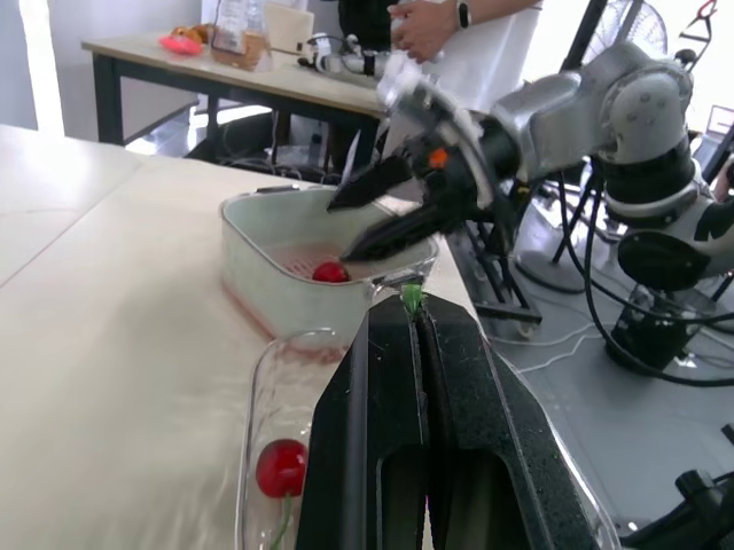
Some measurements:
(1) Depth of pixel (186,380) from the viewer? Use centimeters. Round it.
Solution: Estimated at 30cm.
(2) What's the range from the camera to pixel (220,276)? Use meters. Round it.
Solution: I'd estimate 0.40m.
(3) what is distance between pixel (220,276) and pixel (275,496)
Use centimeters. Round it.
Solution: Somewhere around 22cm.
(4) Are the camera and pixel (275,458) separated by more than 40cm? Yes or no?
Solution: no
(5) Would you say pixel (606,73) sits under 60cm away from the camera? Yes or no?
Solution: yes
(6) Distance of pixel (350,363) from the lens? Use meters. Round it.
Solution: About 0.07m from the camera.
